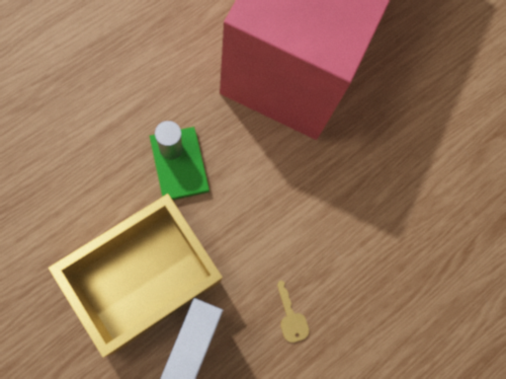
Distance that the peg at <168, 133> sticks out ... 4 centimetres
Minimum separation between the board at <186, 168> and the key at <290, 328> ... 10 centimetres
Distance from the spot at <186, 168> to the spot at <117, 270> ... 11 centimetres
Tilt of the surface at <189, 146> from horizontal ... 0°
